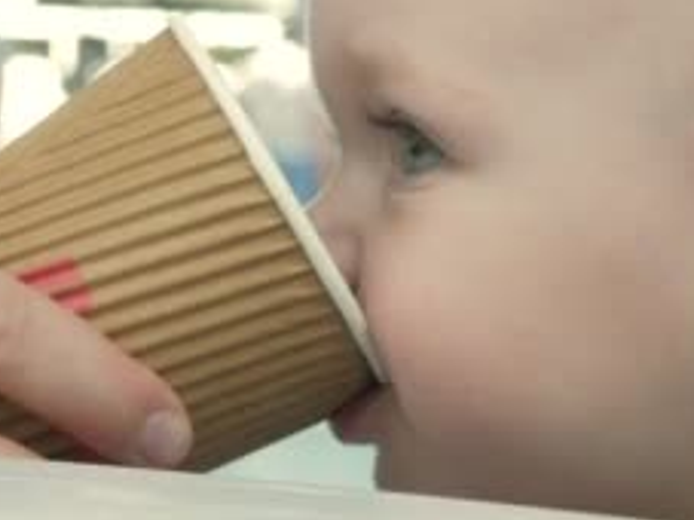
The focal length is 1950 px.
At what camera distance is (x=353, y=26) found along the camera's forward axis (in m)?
0.96

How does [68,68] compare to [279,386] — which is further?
[68,68]

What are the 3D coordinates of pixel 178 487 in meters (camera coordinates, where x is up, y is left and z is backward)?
(-0.06, 0.04, -0.48)

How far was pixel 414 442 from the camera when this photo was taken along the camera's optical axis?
0.93 m

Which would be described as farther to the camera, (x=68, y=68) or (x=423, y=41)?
(x=68, y=68)

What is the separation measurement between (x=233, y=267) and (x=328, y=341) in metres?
0.07

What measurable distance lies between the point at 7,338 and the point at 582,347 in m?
0.28

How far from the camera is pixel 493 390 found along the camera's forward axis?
35.8 inches

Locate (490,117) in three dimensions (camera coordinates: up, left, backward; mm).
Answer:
(66, -67, -915)

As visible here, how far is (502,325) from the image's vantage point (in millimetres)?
906

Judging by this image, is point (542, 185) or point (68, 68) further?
point (68, 68)

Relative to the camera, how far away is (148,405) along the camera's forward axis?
803 millimetres

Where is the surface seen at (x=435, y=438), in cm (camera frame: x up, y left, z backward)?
(-8, -4, -92)

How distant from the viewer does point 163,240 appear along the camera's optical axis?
82cm

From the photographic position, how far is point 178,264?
819mm

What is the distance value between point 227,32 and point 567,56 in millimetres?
6926

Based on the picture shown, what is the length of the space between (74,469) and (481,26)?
46 cm

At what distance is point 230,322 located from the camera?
0.83 metres

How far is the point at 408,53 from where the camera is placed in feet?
3.07

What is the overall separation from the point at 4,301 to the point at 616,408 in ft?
0.97

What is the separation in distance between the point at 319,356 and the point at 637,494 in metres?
0.18
